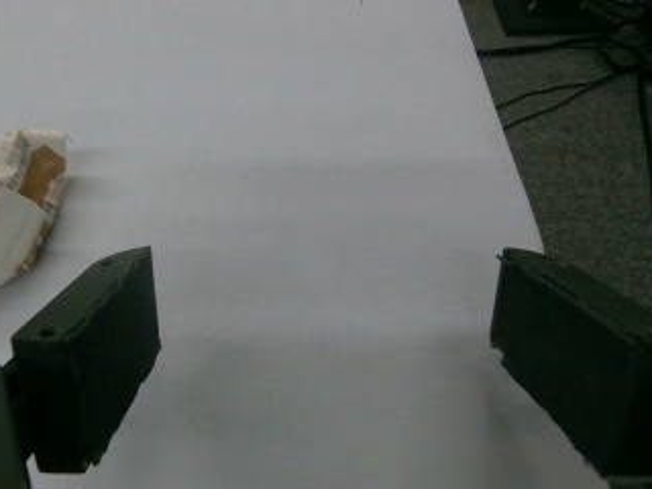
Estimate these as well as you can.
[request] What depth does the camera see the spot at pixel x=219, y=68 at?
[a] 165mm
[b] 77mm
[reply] a
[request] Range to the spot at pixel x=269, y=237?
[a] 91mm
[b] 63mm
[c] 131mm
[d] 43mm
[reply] c
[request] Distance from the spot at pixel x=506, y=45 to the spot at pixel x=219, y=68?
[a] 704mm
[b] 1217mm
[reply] b
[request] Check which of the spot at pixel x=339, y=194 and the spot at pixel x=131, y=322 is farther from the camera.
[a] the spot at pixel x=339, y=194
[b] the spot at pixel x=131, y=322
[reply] a
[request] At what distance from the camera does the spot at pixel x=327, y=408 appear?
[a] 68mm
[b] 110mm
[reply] b
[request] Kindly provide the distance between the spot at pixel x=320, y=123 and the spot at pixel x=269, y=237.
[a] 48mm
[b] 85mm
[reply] a
